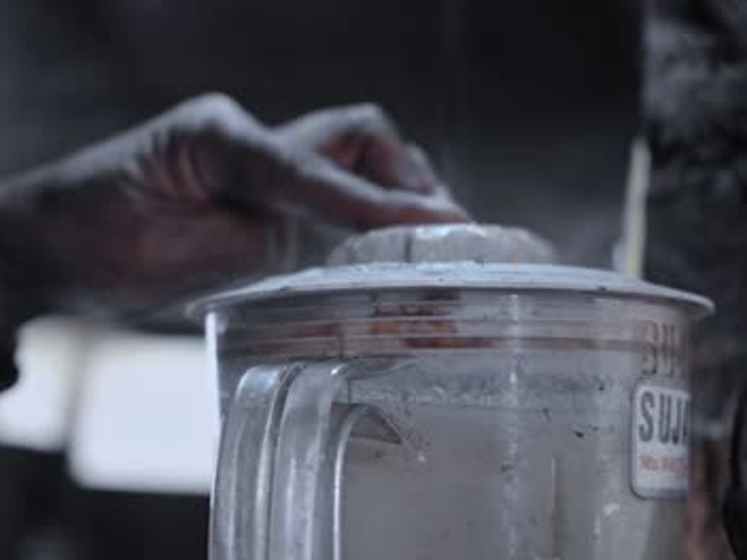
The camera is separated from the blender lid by 536 millimetres.
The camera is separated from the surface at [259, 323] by 565 millimetres.
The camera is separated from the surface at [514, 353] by 539 millimetres.
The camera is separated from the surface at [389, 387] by 543 millimetres.
